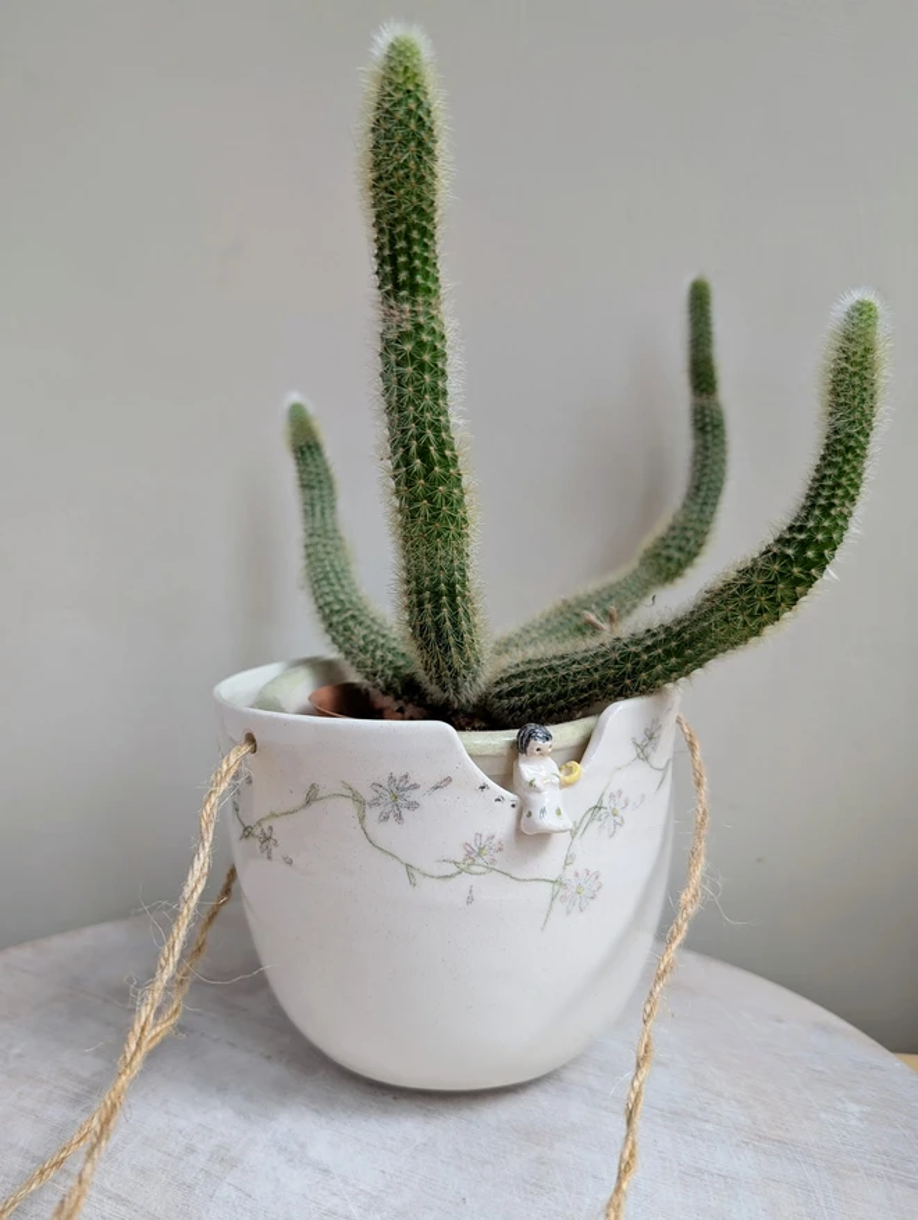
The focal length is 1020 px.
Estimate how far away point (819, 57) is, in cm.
39.8
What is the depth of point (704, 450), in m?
0.391
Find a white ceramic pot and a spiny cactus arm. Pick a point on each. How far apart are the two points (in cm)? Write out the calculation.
White ceramic pot: pixel (444, 882), depth ≈ 27.7 cm
Spiny cactus arm: pixel (420, 369), depth ≈ 27.5 cm
Difference in the image plane ≈ 13.9 cm
Depth difference = 27.7 − 27.5 = 0.2 cm
Total distance = √(difference in the image plane² + depth difference²) = √(13.9² + 0.2²) = 13.9 cm
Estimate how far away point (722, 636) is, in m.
0.280
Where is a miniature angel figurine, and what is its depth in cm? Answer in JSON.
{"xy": [540, 782], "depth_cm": 27.5}
